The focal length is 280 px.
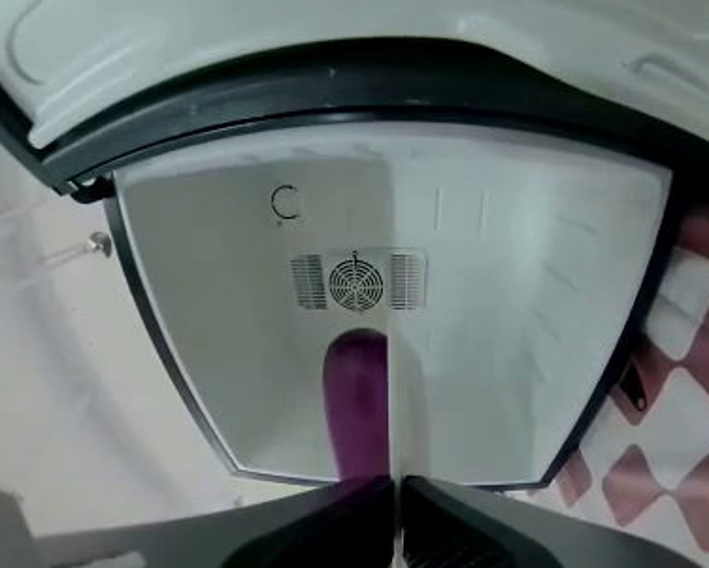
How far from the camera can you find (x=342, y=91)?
0.128 metres

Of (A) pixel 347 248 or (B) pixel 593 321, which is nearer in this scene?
(B) pixel 593 321

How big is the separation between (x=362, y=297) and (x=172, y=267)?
260 mm

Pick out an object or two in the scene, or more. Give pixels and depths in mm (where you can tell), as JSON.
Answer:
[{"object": "plate", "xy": [395, 416]}, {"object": "eggplant", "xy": [357, 404], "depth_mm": 129}]

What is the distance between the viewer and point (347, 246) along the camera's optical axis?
415 millimetres

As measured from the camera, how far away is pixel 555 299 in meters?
0.290

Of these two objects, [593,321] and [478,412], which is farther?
[478,412]

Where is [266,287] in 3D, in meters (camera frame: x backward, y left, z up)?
(-0.441, 0.134, -0.004)

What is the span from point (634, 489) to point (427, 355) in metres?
0.356

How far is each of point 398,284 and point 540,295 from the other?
20.2 centimetres

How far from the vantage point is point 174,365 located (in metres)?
0.274

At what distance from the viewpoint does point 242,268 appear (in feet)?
1.231

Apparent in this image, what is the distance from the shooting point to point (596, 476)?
213mm

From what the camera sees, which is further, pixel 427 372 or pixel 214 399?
pixel 427 372

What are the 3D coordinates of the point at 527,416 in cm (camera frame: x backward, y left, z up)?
(-33.0, -24.6, -18.4)

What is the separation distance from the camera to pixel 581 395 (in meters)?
0.218

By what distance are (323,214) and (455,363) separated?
32.0cm

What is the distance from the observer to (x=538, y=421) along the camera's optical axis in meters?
0.297
